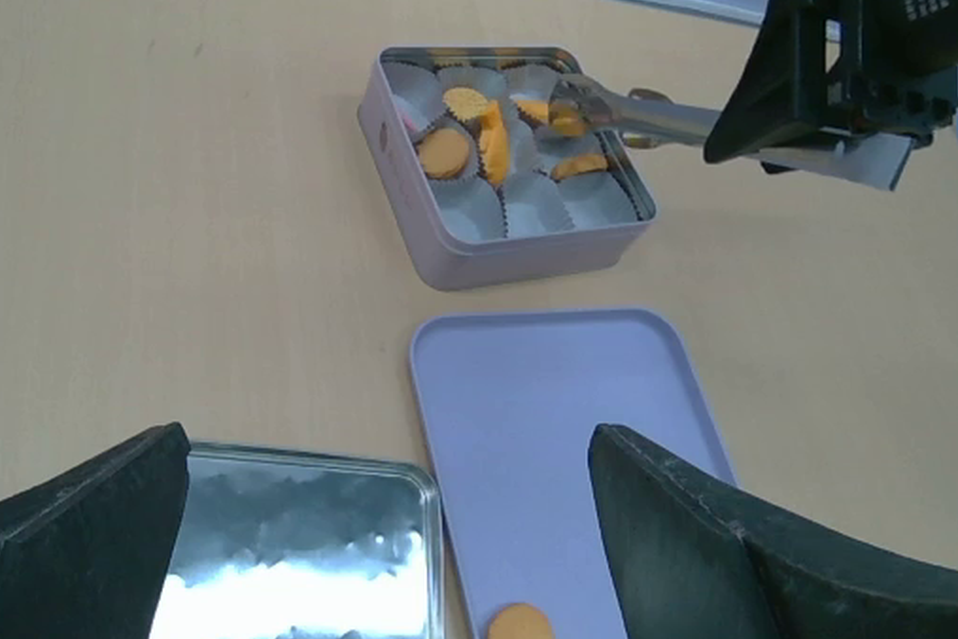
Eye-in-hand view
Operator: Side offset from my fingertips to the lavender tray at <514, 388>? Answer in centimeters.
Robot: right 7.3
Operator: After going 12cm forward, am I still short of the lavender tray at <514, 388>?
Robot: yes
